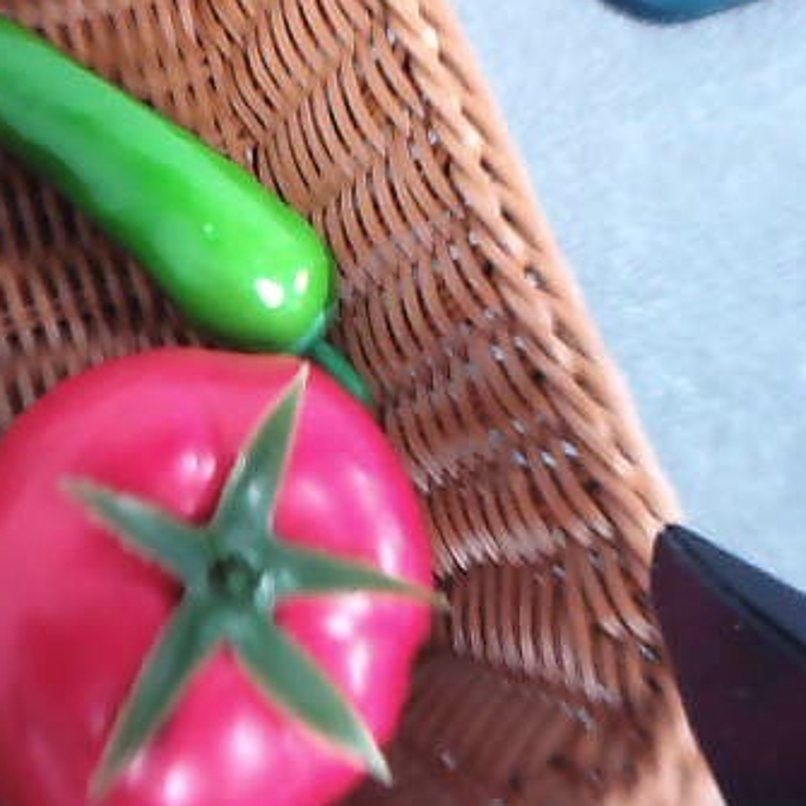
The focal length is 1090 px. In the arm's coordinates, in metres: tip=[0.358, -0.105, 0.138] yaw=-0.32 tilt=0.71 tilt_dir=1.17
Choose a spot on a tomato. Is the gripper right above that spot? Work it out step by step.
Tomato: at (184, 614)
Where the gripper would land: (248, 590)
Offset right in the picture: about -0.009 m
Offset up in the picture: about -0.003 m
Picture right, in the arm's axes = (cos(yaw), sin(yaw)) = (cos(-0.32), sin(-0.32)) = (0.949, -0.315)
Picture up, in the arm's axes = (-sin(yaw), cos(yaw)) = (0.315, 0.949)
Move = offset right * picture right + offset up * picture up = -0.009 * (0.949, -0.315) + (-0.003) * (0.315, 0.949) = (-0.009, 0.000) m
New position = tip + move = (0.358, -0.105) + (-0.009, 0.000) = (0.349, -0.105) m
Length of the move = sqrt((-0.009)^2 + 0.000^2) = 0.009 m
Lined up (within 0.02 m)? 0.009 < 0.02, so yes
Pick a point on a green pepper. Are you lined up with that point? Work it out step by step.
Green pepper: at (73, 131)
Where the gripper would land: (248, 590)
Offset right in the picture: about -0.032 m
Offset up in the picture: about 0.090 m
Picture right, in the arm's axes = (cos(yaw), sin(yaw)) = (cos(-0.32), sin(-0.32)) = (0.949, -0.315)
Picture up, in the arm's axes = (-sin(yaw), cos(yaw)) = (0.315, 0.949)
Move = offset right * picture right + offset up * picture up = -0.032 * (0.949, -0.315) + 0.090 * (0.315, 0.949) = (-0.002, 0.095) m
New position = tip + move = (0.358, -0.105) + (-0.002, 0.095) = (0.356, -0.010) m
Length of the move = sqrt((-0.002)^2 + 0.095^2) = 0.095 m
Lined up (within 0.02 m)? 0.095 >= 0.02, so no
